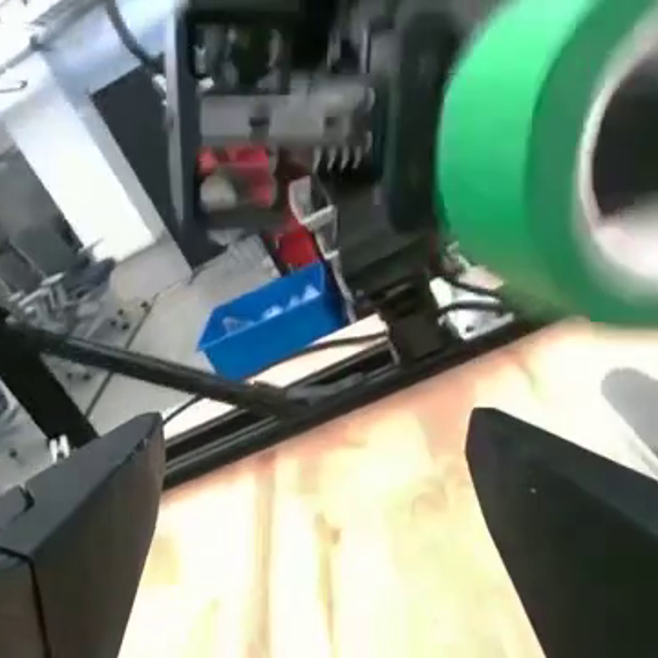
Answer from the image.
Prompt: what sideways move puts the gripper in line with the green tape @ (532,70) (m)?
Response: 0.028 meters to the right.

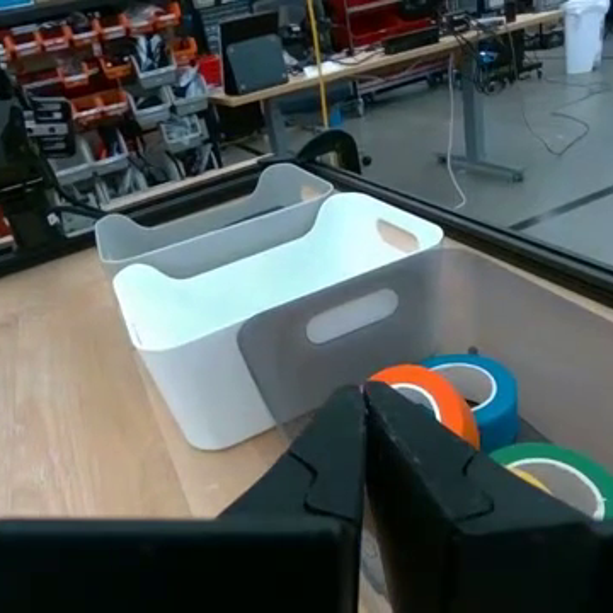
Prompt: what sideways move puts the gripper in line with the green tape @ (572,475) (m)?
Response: 0.100 meters to the right.

